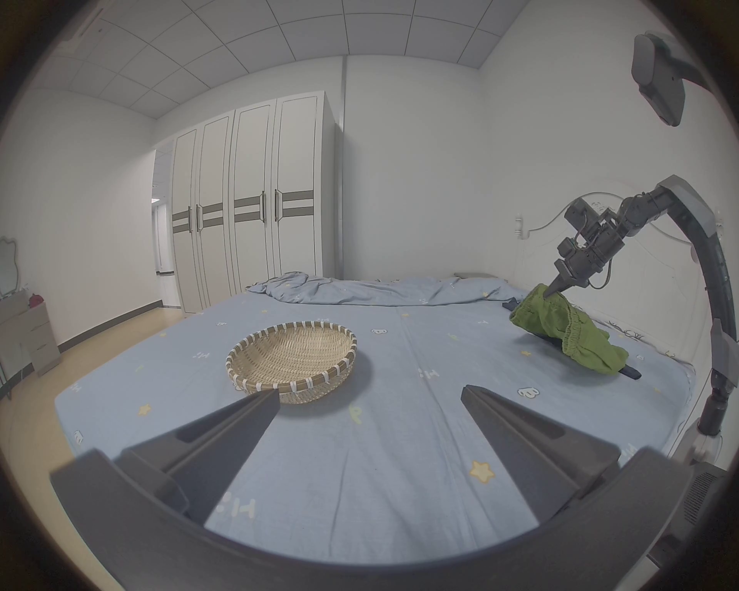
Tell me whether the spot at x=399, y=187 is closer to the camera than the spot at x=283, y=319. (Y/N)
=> N.
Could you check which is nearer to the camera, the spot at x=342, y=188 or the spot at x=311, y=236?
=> The spot at x=311, y=236.
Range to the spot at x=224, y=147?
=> 1.17 m.
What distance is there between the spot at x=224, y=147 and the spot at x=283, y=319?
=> 1.62 m.
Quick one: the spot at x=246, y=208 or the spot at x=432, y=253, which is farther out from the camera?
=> The spot at x=432, y=253.
